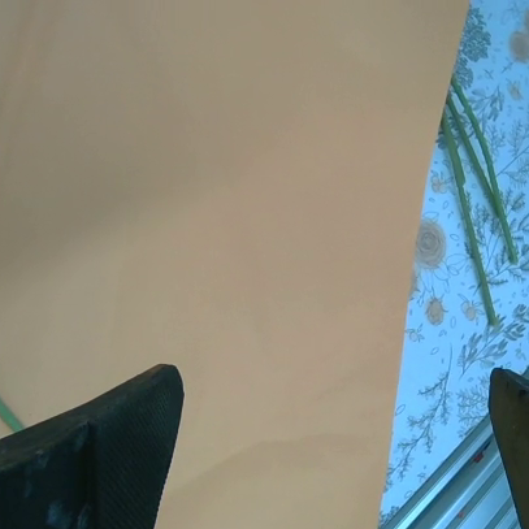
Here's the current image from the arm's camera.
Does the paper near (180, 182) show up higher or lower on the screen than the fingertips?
higher
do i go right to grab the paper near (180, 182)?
no
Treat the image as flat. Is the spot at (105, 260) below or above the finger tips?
above
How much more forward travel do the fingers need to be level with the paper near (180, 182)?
182 millimeters
